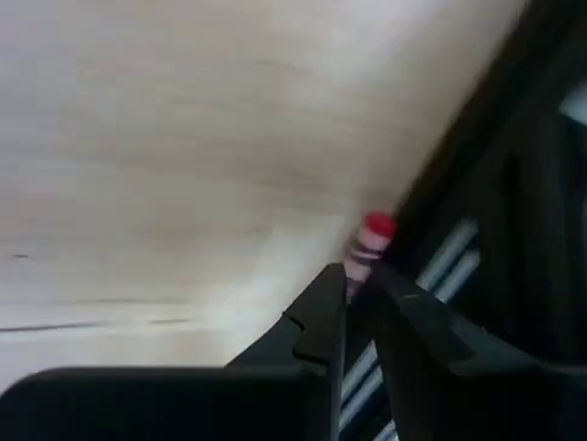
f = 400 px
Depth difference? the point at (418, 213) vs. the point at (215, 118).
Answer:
34 millimetres.
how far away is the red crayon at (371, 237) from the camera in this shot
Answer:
113 millimetres.
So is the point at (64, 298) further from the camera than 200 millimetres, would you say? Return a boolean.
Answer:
False
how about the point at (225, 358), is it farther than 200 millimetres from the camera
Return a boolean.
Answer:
False
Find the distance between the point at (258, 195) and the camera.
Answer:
94 millimetres.
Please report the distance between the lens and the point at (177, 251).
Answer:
96 millimetres.
